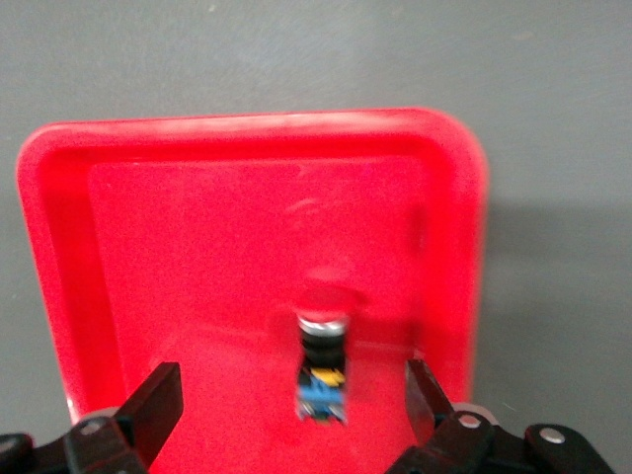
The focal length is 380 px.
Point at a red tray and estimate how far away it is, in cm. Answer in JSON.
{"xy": [181, 232], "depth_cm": 25.1}
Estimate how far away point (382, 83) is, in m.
0.210
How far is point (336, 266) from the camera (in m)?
0.242
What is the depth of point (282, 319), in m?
0.257
